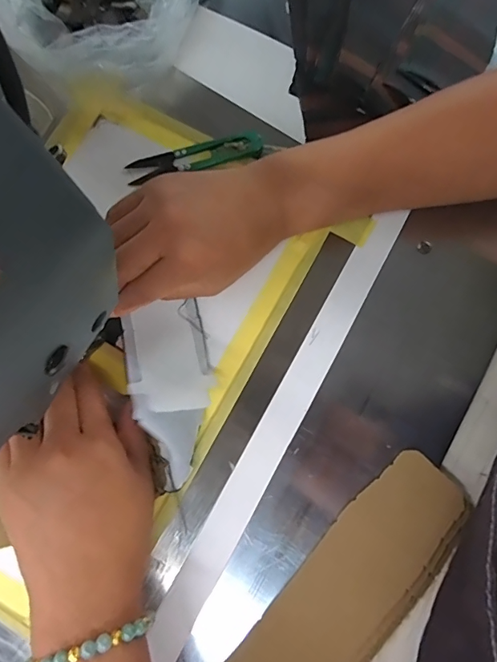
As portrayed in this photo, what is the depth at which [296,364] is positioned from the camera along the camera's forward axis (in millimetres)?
312

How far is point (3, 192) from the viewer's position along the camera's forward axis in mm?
115

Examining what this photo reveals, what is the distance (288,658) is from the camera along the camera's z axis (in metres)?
0.282

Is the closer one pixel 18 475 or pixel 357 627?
pixel 18 475

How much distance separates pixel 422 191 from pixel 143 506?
0.266 meters

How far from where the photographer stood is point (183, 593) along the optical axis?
28.4 centimetres

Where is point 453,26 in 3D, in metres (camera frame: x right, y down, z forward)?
(0.156, -0.232, 0.341)

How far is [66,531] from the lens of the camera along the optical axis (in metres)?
0.235

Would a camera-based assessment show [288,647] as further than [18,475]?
Yes

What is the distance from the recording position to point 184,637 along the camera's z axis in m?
0.279

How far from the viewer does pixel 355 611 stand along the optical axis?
0.283 metres

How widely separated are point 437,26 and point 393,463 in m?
0.324

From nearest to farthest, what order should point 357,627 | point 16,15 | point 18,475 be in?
1. point 18,475
2. point 357,627
3. point 16,15

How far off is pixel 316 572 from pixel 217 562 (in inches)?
2.52

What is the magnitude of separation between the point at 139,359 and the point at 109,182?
14.7 centimetres

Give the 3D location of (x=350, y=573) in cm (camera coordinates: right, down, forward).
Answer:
(6.5, 15.5, 28.6)

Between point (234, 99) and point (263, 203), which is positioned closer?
point (263, 203)

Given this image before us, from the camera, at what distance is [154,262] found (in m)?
0.276

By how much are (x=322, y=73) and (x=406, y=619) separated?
1.221ft

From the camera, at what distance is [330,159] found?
283 millimetres

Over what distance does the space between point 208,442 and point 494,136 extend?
272 mm

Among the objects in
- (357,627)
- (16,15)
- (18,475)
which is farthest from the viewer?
(16,15)

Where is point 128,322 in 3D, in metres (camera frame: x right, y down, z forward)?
(-0.084, -0.006, 0.314)
